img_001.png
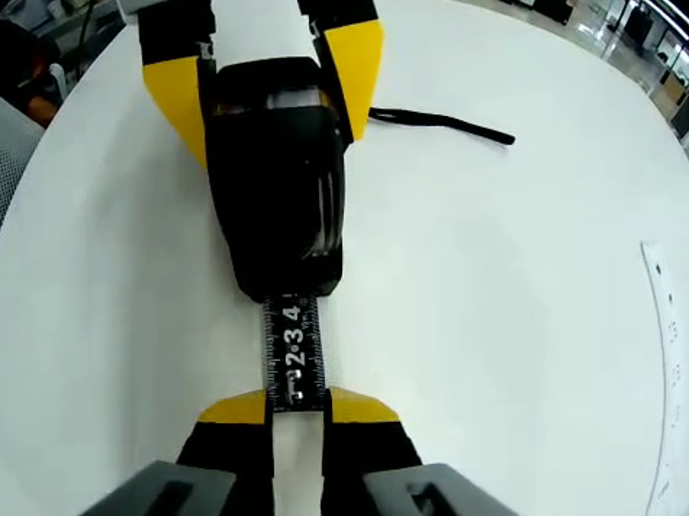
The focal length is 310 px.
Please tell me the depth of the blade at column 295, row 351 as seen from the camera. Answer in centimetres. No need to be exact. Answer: 12
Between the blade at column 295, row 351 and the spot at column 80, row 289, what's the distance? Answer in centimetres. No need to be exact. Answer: 14
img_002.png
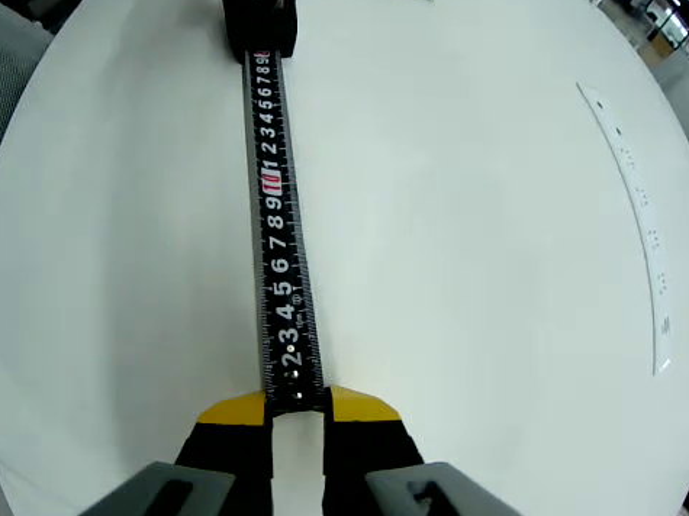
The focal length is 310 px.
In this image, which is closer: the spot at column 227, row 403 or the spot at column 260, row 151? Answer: spot at column 227, row 403
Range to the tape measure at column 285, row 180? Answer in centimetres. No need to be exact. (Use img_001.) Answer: 9
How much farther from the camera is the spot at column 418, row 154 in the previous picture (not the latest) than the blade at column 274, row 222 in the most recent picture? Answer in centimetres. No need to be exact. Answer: 5
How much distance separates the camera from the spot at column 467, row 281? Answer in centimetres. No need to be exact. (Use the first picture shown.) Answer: 15
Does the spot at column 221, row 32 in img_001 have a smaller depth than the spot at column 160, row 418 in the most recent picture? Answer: No.
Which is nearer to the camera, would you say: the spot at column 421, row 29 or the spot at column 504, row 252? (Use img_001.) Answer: spot at column 504, row 252
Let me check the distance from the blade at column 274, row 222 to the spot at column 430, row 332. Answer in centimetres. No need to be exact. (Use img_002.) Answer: 9
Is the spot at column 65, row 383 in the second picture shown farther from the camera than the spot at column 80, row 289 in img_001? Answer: No.
